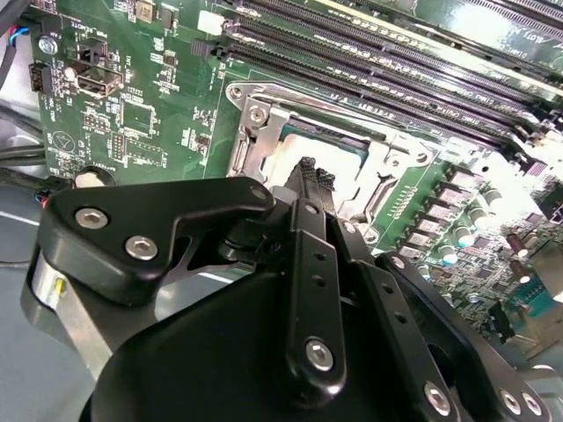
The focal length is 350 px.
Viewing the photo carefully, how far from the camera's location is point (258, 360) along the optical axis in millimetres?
65

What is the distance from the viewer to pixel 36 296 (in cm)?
7.7

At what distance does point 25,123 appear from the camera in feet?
0.652

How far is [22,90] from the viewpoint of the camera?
189 millimetres

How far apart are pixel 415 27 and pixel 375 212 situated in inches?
3.51

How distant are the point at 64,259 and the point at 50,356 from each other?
0.438ft

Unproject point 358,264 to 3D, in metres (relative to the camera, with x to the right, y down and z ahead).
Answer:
(0.023, 0.016, 0.100)

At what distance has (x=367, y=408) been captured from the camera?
0.065 m

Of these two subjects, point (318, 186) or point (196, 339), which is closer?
point (196, 339)

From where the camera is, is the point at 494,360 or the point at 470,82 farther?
the point at 470,82

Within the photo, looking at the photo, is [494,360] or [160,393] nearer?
[160,393]

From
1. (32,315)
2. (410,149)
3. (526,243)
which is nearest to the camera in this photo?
(32,315)

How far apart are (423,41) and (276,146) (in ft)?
0.247

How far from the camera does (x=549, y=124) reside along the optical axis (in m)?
0.140

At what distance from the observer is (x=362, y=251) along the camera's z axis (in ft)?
0.376

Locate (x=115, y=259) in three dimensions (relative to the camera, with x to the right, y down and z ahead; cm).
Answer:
(-3.2, 1.0, 6.7)

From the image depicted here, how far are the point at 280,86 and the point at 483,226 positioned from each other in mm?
125

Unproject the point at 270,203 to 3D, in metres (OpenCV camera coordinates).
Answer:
(-0.003, -0.002, 0.111)

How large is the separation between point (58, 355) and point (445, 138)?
0.697 feet

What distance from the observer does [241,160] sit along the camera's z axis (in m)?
0.176

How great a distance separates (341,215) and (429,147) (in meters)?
0.055

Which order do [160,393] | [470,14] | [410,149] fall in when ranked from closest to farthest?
[160,393], [470,14], [410,149]

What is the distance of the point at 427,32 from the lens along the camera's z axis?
13.6 centimetres
